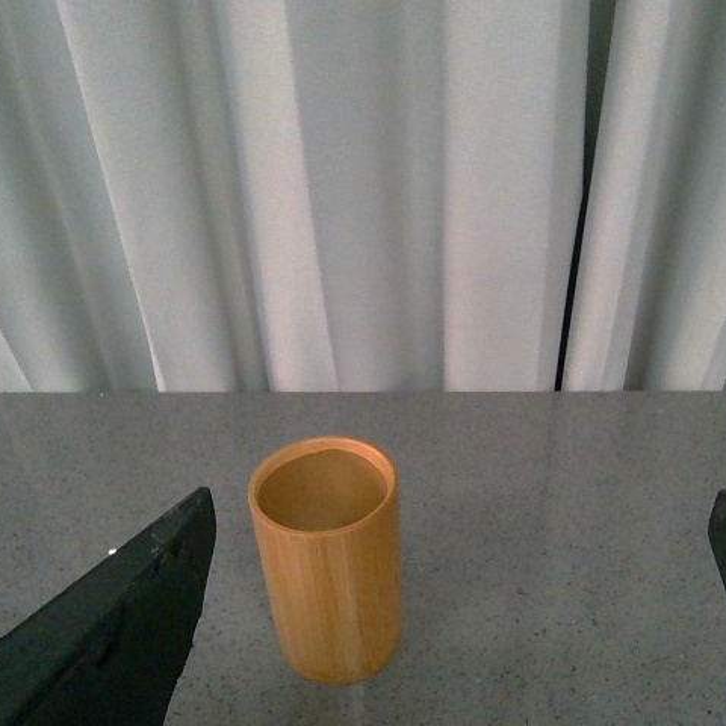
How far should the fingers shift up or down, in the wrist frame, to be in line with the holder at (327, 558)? Down: 16.5 centimeters.
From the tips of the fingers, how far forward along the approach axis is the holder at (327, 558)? 13.9 centimeters.
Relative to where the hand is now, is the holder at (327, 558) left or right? Left.
